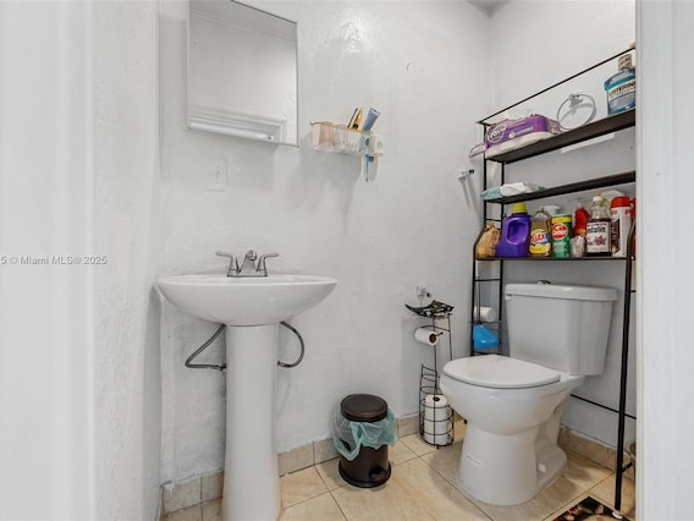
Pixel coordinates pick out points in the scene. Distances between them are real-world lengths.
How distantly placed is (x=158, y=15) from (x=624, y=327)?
1872mm

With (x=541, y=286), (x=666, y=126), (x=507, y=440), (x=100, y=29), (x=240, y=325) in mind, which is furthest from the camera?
(x=541, y=286)

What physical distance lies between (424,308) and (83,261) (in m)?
1.45

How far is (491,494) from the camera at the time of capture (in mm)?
1191

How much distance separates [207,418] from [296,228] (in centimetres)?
79

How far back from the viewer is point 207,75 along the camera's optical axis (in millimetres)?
1209

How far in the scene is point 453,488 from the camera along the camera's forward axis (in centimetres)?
127

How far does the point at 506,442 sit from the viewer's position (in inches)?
46.9

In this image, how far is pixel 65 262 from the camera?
12.0 inches

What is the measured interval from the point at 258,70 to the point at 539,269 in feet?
5.12

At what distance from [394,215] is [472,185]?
549 mm

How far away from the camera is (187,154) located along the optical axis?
118 centimetres

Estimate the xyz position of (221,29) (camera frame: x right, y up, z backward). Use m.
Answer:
(-0.46, 0.85, -1.24)

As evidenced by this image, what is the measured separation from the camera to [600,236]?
51.6 inches

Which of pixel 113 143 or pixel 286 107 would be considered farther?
pixel 286 107

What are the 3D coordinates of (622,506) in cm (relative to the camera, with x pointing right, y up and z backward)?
(95, -85, -117)

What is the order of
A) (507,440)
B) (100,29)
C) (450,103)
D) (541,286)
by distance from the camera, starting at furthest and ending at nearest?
(450,103) > (541,286) > (507,440) > (100,29)

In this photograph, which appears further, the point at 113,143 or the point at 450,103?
the point at 450,103

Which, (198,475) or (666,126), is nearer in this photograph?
(666,126)

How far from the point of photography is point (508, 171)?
186cm

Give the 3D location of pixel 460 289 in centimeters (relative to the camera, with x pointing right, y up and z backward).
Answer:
(60, -15, -179)

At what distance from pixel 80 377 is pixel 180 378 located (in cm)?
97

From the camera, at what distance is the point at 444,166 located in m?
1.76
